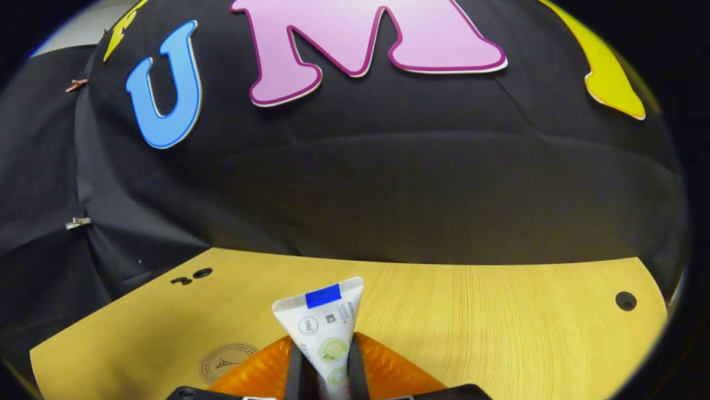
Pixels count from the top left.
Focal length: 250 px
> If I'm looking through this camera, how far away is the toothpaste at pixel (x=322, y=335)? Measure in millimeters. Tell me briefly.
Estimated at 103 millimetres.
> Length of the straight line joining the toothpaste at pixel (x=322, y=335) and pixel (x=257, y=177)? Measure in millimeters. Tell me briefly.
About 369 millimetres, straight-line.
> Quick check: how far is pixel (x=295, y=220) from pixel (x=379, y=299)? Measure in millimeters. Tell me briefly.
Close to 224 millimetres.
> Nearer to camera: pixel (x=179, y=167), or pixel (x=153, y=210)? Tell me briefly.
Pretty sure it's pixel (x=179, y=167).
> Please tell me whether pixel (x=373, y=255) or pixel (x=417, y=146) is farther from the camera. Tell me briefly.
That's pixel (x=373, y=255).
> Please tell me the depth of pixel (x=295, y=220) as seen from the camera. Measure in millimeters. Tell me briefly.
I'd say 444 millimetres.
